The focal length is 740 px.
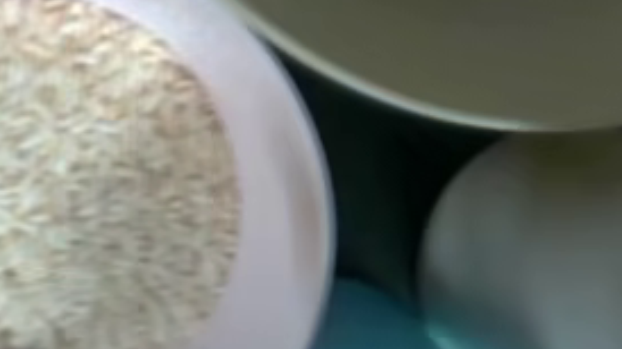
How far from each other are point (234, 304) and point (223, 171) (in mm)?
32

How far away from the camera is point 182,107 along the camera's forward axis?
169mm

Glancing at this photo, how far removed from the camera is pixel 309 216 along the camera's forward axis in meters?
0.157

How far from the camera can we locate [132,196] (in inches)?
6.60

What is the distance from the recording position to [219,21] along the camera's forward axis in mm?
150

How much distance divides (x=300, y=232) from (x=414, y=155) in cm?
4.8

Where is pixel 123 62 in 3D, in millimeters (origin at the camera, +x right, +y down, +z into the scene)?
(-42, -25, 163)

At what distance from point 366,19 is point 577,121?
1.79 inches

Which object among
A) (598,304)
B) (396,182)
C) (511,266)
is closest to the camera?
(598,304)

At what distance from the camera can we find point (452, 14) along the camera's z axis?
6.74 inches

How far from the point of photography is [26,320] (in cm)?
16.7

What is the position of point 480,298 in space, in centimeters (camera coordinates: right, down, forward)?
(3.8, 2.9, 17.3)

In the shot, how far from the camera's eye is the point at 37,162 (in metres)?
0.159

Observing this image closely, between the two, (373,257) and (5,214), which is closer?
(5,214)

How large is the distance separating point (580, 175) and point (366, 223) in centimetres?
5.3

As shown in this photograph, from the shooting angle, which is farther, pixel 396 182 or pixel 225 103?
pixel 396 182

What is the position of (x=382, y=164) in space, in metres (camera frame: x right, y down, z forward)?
(0.018, -0.002, 0.194)

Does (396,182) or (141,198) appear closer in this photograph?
(141,198)

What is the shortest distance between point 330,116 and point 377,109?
0.012m

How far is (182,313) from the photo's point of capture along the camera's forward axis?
17.7 cm

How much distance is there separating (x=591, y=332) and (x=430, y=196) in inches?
2.54

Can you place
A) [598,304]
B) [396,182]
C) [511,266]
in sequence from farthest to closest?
1. [396,182]
2. [511,266]
3. [598,304]

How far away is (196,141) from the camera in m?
0.171
